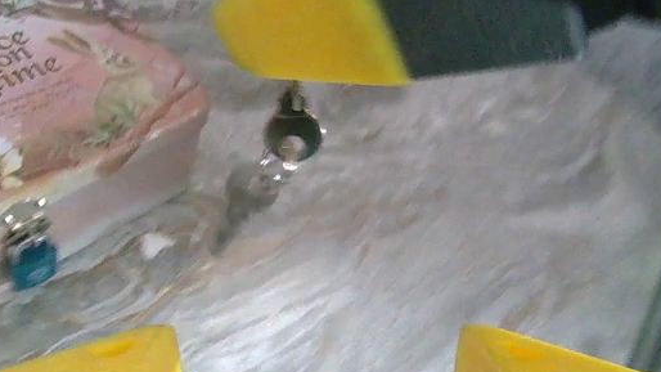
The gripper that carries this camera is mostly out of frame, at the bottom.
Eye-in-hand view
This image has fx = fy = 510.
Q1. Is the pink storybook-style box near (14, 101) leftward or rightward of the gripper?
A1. The lateral correction needed for the pink storybook-style box near (14, 101) is to the left.

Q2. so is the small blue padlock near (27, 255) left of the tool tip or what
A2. yes

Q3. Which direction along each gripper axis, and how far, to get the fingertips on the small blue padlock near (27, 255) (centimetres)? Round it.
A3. Measured from the fingertips in the gripper's frame, the small blue padlock near (27, 255) lies 15 cm to the left, 8 cm down and 14 cm forward.

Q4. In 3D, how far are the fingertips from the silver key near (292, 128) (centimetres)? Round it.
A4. From the fingertips, the distance to the silver key near (292, 128) comes to 5 cm.

